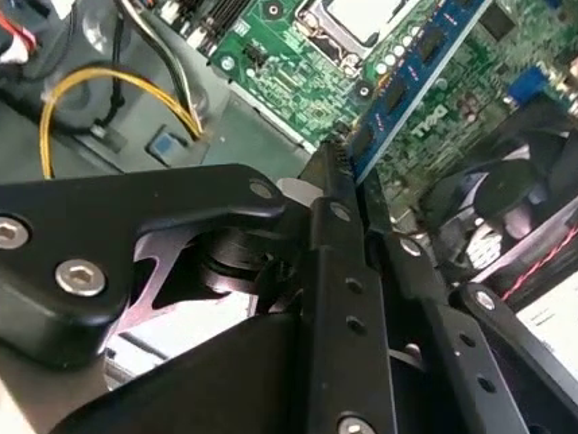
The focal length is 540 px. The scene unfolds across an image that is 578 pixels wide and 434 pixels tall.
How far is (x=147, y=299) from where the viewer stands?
0.325 ft

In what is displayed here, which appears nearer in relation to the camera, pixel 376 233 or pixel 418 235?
pixel 376 233

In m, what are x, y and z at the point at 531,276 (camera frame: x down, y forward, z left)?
(0.026, 0.225, -0.104)

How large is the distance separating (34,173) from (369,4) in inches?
8.79

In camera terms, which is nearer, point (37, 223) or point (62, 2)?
point (37, 223)

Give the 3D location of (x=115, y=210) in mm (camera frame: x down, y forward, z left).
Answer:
(-1, 91, 29)

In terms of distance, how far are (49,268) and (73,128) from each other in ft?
1.058

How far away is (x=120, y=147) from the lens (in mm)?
376

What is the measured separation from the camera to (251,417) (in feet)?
0.232

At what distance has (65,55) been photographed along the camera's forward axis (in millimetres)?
342

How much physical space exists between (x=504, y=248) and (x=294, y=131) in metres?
0.164

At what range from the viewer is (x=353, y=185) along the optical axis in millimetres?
149

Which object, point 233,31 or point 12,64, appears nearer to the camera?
point 12,64

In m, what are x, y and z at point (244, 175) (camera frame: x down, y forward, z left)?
(-0.009, 0.120, 0.010)

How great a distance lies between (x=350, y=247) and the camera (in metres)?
0.114

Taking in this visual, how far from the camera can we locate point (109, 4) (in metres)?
0.326

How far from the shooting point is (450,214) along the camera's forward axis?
0.293 metres

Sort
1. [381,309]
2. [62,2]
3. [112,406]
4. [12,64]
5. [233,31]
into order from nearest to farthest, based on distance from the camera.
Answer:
[112,406] < [381,309] < [62,2] < [12,64] < [233,31]

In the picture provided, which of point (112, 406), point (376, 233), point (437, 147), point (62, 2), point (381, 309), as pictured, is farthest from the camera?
point (437, 147)

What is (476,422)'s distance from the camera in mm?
75

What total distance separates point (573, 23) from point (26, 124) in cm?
34.7

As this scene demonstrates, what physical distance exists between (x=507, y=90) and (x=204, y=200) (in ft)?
0.941

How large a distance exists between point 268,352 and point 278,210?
0.130 feet
